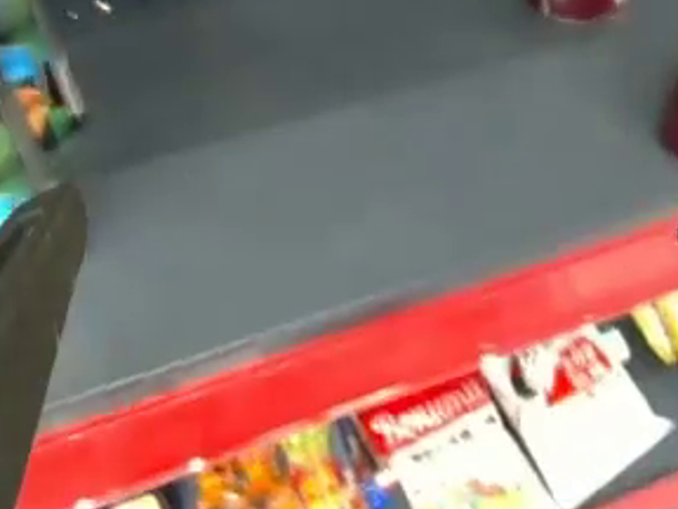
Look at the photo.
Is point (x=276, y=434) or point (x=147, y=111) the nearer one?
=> Point (x=276, y=434)
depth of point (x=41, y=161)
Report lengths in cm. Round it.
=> 34 centimetres
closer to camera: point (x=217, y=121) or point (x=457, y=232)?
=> Point (x=457, y=232)
